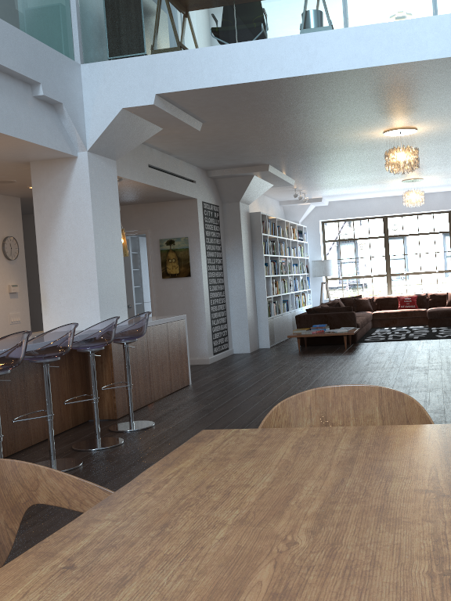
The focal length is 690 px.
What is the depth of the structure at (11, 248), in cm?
874.3
